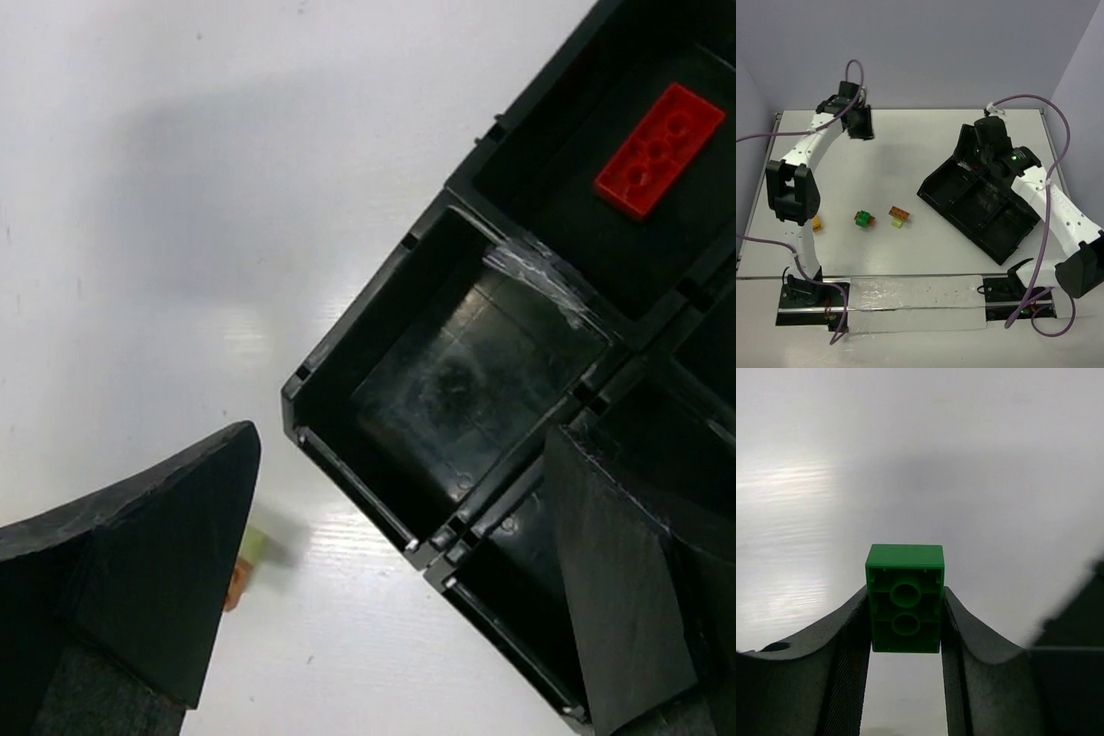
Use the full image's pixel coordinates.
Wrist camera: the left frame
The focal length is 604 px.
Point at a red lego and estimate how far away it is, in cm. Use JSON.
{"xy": [659, 141], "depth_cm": 30.9}
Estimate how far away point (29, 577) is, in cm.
6.6
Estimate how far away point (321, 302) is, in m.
0.399
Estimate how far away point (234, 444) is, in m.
0.134
